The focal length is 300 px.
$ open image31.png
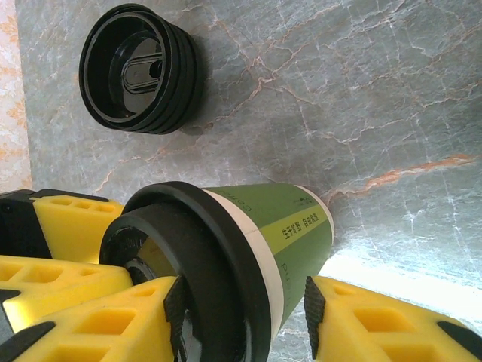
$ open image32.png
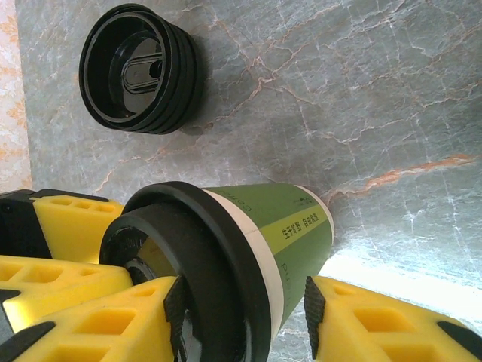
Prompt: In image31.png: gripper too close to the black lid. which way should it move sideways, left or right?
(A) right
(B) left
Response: A

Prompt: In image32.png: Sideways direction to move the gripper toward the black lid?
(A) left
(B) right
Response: A

